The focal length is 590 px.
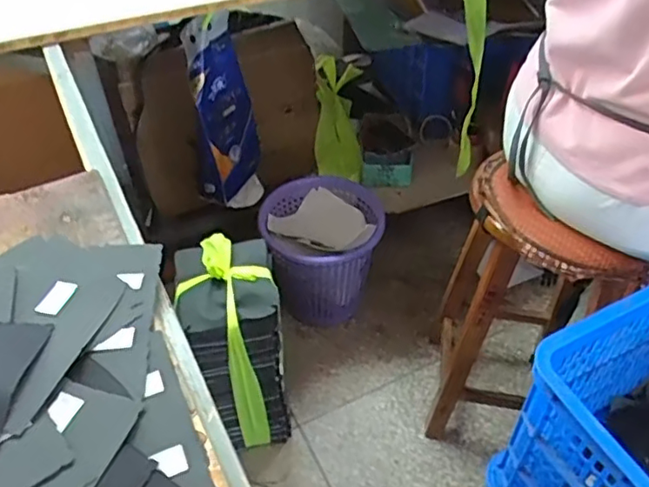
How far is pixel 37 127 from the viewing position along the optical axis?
43.58 inches

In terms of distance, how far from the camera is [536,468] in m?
0.757

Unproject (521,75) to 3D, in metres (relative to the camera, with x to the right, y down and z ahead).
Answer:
(0.302, -0.258, 0.906)

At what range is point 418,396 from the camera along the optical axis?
136.6 centimetres

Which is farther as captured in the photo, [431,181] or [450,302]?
[431,181]

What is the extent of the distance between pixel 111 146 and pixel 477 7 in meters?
0.918

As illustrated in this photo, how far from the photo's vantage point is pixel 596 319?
2.351 feet

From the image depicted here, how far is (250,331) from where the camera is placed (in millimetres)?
1014

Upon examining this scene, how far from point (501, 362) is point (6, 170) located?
1169 mm

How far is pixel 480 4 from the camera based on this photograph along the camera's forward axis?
142.5 centimetres

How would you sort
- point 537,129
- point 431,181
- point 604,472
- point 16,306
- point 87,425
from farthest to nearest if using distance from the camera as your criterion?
1. point 431,181
2. point 537,129
3. point 604,472
4. point 16,306
5. point 87,425

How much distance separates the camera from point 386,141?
5.460 ft

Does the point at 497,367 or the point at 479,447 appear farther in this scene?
the point at 497,367

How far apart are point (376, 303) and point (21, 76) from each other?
1.032 metres

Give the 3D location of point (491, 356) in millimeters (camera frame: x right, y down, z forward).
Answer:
(415, 281, 1464)

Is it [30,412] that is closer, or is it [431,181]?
[30,412]

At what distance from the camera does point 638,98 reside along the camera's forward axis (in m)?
0.677

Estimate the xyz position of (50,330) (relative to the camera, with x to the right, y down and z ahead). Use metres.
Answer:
(-0.231, 0.074, 0.500)

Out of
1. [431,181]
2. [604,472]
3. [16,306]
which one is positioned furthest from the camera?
[431,181]

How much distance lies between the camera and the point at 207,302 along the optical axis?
3.342 feet

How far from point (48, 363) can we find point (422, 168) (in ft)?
4.407

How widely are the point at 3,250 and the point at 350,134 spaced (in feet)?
4.742

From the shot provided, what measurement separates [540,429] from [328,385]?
0.745 m
